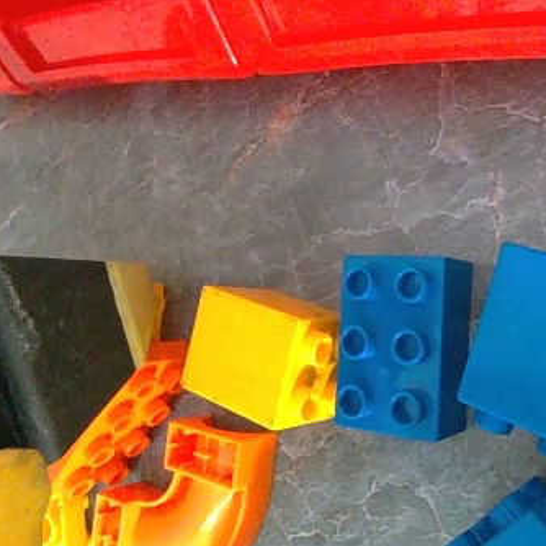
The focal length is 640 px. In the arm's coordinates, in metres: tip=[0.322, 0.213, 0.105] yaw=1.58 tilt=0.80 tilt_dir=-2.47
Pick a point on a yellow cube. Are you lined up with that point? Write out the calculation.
Yellow cube: pixel (262, 349)
Going straight down, the gripper lands at: (509, 433)
Error right in the image ≈ -0.071 m
Error up in the image ≈ 0.018 m
Image right, in the arm's axes = (cos(yaw), sin(yaw)) = (cos(1.58), sin(1.58)) = (-0.009, 1.000)
Image up, in the arm's axes = (-sin(yaw), cos(yaw)) = (-1.000, -0.009)
Move = error right × image right + error up × image up = -0.071 × (-0.009, 1.000) + 0.018 × (-1.000, -0.009) = (-0.017, -0.071) m
Target = tip + move = (0.322, 0.213) + (-0.017, -0.071) = (0.305, 0.142) m
Length of the move = √((-0.017)² + (-0.071)²) = 0.073 m
Lined up (within 0.02 m)? 0.073 ≥ 0.02, so no
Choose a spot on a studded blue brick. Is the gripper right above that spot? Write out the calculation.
Studded blue brick: pixel (404, 304)
Going straight down, the gripper lands at: (509, 433)
Error right in the image ≈ -0.033 m
Error up in the image ≈ 0.029 m
Image right, in the arm's axes = (cos(yaw), sin(yaw)) = (cos(1.58), sin(1.58)) = (-0.009, 1.000)
Image up, in the arm's axes = (-sin(yaw), cos(yaw)) = (-1.000, -0.009)
Move = error right × image right + error up × image up = -0.033 × (-0.009, 1.000) + 0.029 × (-1.000, -0.009) = (-0.029, -0.033) m
Target = tip + move = (0.322, 0.213) + (-0.029, -0.033) = (0.293, 0.180) m
Length of the move = √((-0.029)² + (-0.033)²) = 0.044 m
Lined up (within 0.02 m)? 0.044 ≥ 0.02, so no
